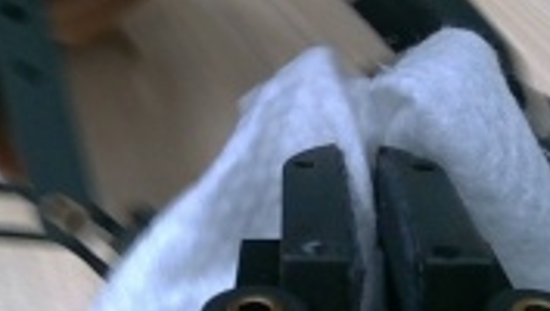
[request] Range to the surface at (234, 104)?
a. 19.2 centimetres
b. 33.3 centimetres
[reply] a.
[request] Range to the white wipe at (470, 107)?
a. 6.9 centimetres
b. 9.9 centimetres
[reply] b.
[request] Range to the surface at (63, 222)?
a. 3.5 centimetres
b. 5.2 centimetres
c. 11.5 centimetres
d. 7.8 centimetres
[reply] c.
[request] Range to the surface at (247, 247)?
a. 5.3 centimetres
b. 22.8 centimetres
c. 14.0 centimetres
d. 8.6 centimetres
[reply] d.
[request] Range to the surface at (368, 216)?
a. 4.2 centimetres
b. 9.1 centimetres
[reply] b.
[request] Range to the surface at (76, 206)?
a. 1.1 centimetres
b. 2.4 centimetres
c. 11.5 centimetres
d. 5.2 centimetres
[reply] c.
